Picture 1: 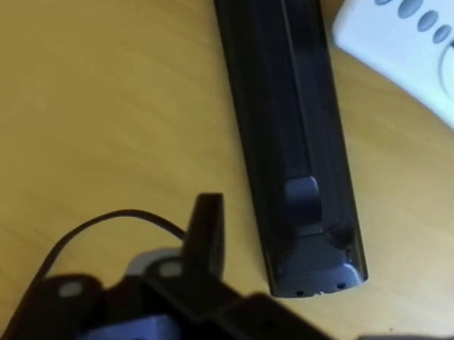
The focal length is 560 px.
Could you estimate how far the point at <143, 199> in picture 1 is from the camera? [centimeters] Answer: Approximately 28.8cm.
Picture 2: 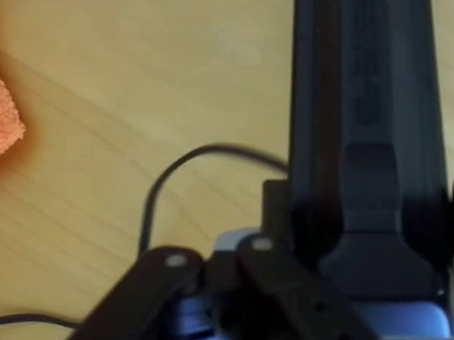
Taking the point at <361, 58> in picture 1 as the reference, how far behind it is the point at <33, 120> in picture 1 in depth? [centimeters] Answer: Approximately 4.4cm.
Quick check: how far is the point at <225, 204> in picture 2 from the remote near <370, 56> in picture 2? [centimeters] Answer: Approximately 13.2cm.
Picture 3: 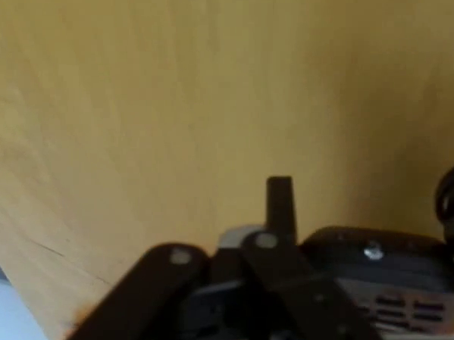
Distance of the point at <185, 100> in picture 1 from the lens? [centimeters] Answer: Approximately 27.8cm.
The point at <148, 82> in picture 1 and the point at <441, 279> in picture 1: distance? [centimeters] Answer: Approximately 17.8cm.
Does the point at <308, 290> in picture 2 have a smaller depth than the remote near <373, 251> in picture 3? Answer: Yes.
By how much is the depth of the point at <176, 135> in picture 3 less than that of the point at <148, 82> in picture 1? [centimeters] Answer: 7.4cm.
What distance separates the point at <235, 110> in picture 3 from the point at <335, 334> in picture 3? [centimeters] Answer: Approximately 10.8cm.
